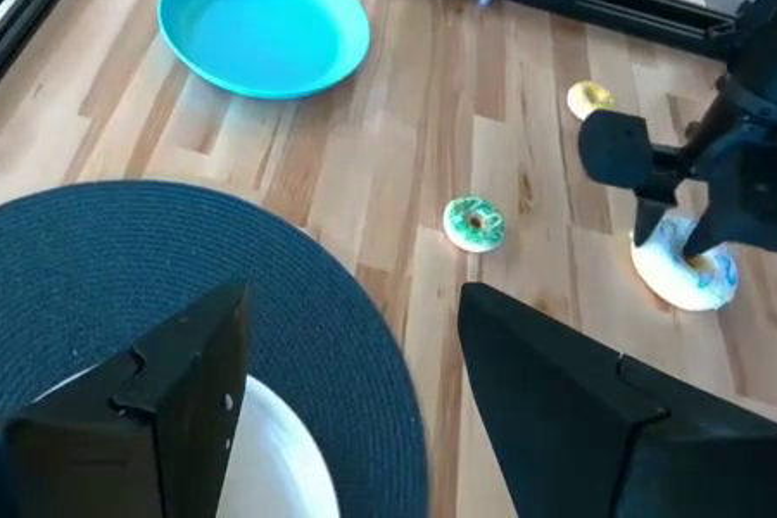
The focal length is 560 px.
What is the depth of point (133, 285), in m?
0.389
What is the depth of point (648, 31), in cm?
67.9
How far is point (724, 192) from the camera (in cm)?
36.3
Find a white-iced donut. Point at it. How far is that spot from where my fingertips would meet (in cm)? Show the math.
Where the fingertips would meet: pixel (368, 311), depth ~ 11.0 cm
White-iced donut: pixel (694, 284), depth ~ 45.9 cm
Forward = object depth - fingertip depth = 45.9 - 11.0 = 34.9 cm
Right of the fingertips ~ 30.3 cm
Down from the fingertips ~ 3.9 cm
Total distance = sqrt(forward**2 + right**2 + down**2) = sqrt(34.9**2 + 30.3**2 + 3.9**2) = 46.4 cm
